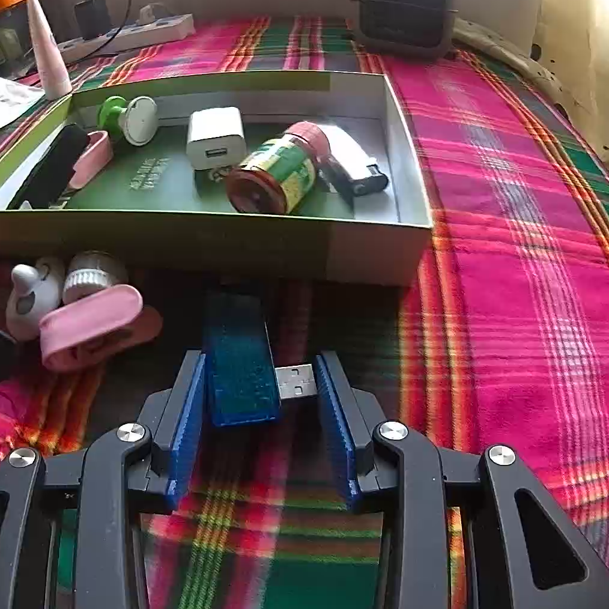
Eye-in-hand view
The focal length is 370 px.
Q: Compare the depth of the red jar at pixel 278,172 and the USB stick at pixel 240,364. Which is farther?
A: The red jar
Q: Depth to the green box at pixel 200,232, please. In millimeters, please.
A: ~140 mm
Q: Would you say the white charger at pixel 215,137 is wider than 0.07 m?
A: No
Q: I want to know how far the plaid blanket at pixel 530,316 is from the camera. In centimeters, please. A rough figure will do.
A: ~13 cm
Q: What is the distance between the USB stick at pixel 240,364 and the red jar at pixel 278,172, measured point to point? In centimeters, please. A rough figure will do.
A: ~8 cm
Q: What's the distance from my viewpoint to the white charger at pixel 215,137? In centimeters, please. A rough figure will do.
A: ~19 cm
